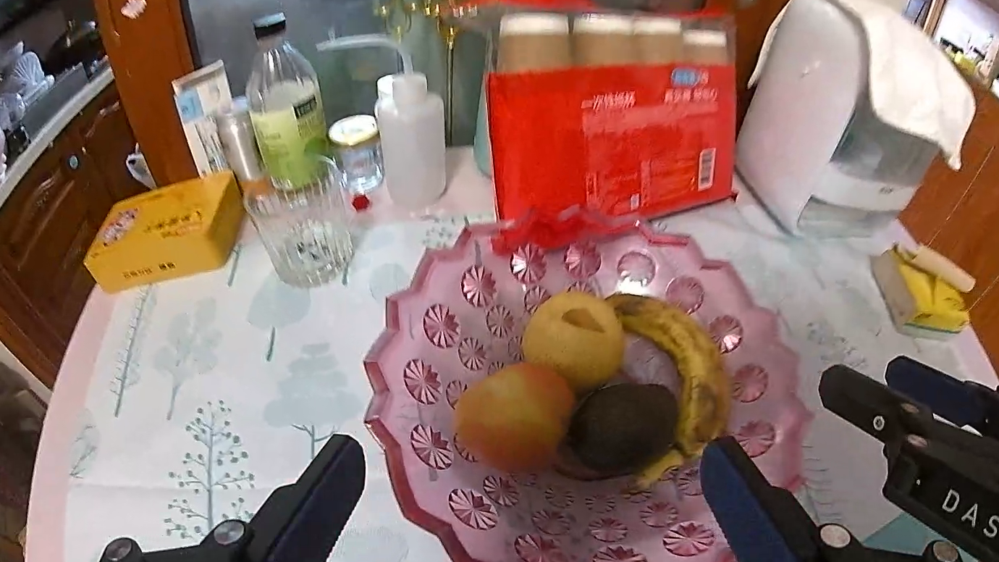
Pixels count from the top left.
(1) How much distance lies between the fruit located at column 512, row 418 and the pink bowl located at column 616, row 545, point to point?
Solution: Approximately 0.094 m
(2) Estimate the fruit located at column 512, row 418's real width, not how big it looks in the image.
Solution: Approximately 0.060 m
